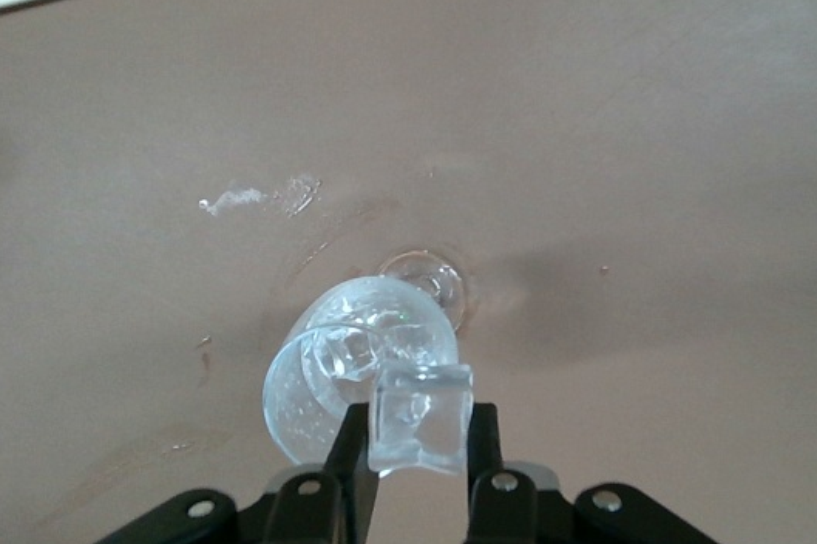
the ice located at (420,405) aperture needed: 0.024 m
